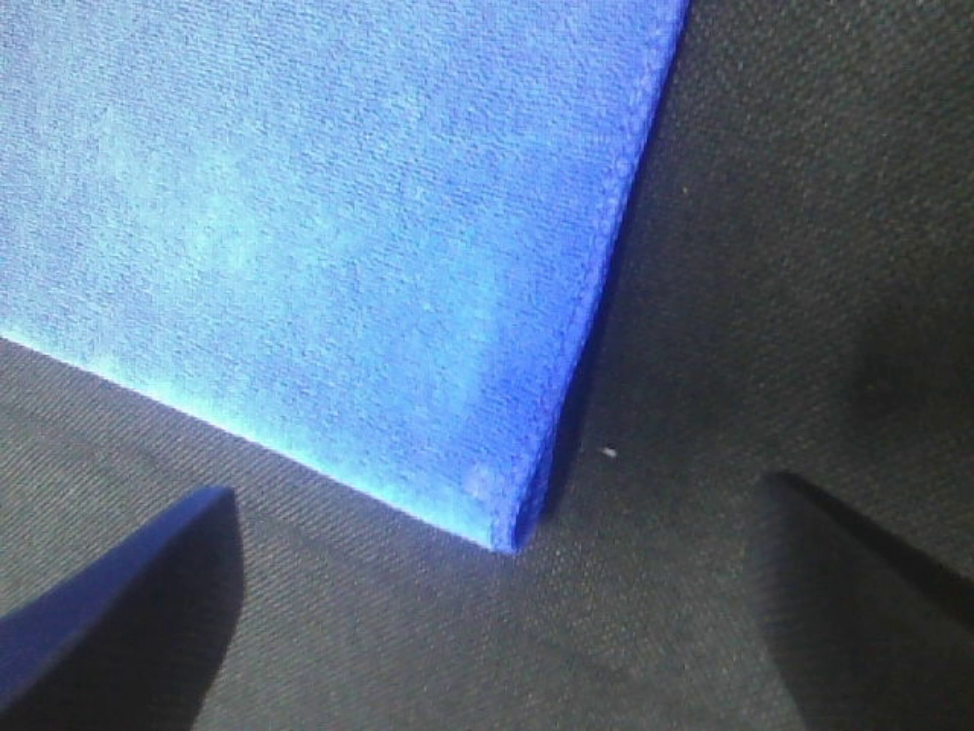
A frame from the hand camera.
Query: which direction should the robot hand go, and how much, to face the towel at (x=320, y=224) straight on
(in centimetres) Use a full sentence.
Result: Before approaching the towel, the arm must first move 3.7 centimeters to the left and 3.4 centimeters up.
Query: Along the approach direction, how far must the gripper still advance to reach the towel? (in centimetres) Use a full sentence.
Result: For the fingertips to be even with the towel, the arm must advance 7.2 centimeters.
